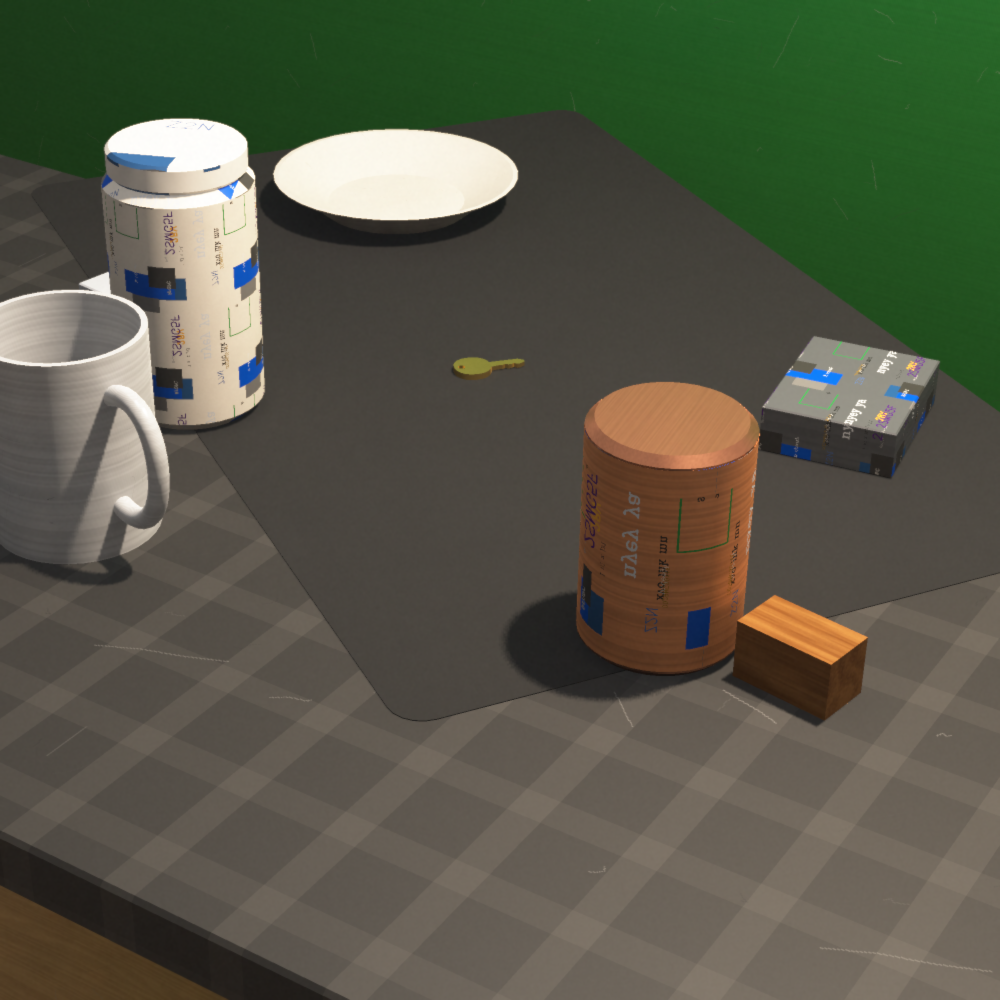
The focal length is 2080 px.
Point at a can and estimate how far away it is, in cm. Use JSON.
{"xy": [665, 526], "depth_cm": 86.4}
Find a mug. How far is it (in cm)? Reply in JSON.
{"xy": [78, 428], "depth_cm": 94.5}
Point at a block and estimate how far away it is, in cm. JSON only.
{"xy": [799, 657], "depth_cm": 87.8}
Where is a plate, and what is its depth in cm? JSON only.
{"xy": [395, 179], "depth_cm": 139.0}
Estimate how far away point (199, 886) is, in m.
0.785
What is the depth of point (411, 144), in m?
1.410
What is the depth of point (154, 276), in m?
1.044
